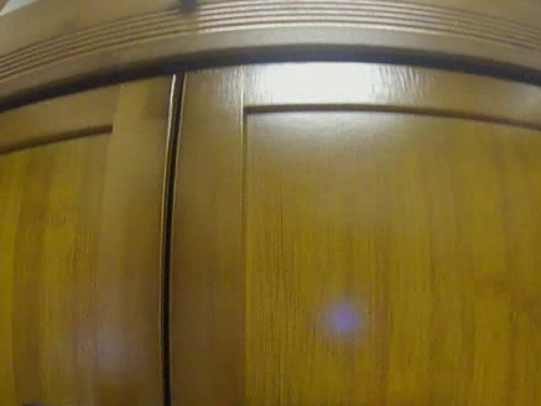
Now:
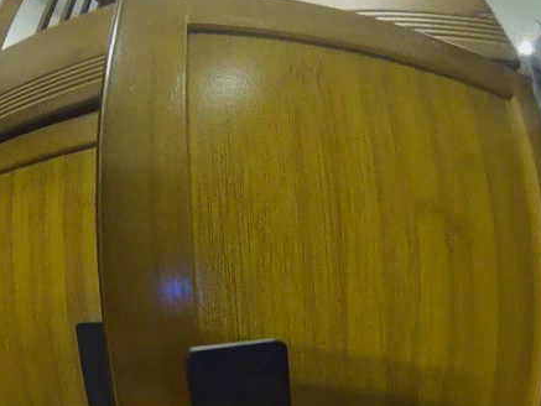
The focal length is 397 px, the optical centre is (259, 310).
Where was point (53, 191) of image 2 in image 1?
[9, 196]
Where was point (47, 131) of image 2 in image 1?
[10, 114]
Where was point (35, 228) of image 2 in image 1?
out of view
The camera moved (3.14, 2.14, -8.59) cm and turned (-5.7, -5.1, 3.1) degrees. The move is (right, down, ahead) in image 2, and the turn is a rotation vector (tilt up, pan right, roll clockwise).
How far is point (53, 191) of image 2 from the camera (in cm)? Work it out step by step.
Match in image 1: (9, 196)
Lens distortion: too large to triangulate
Estimated depth ≈ 27.7 cm
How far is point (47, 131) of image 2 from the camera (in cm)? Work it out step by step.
Match in image 1: (10, 114)
Lens distortion: too large to triangulate
Estimated depth ≈ 27.0 cm
